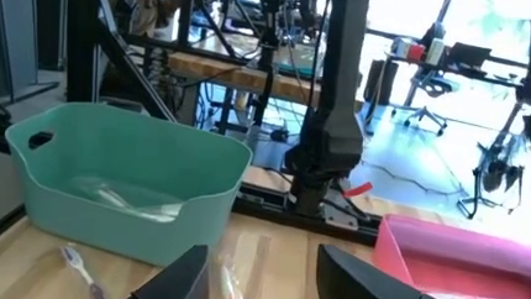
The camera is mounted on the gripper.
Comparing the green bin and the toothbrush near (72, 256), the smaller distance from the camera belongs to the toothbrush.
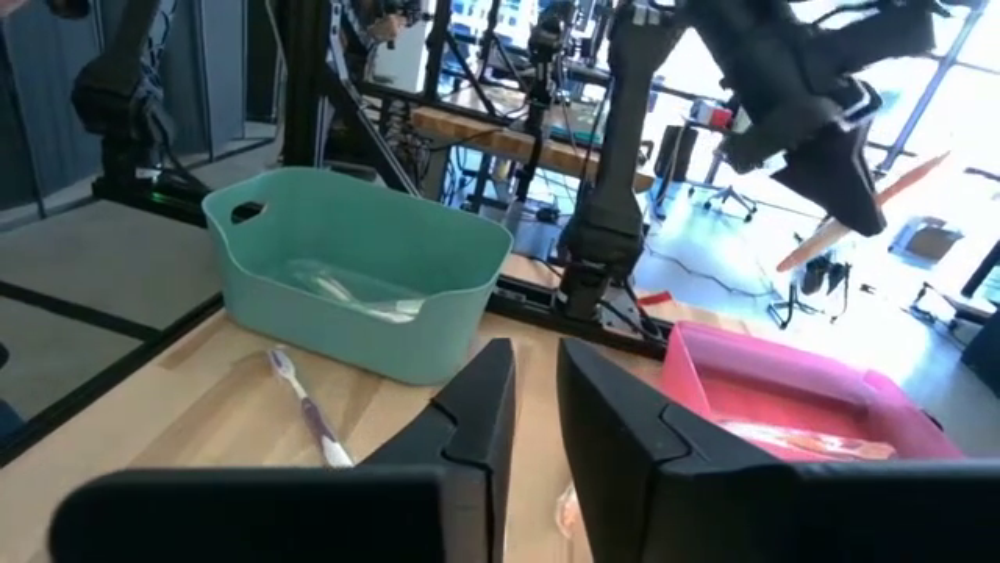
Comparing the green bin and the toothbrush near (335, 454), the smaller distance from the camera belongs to the toothbrush.
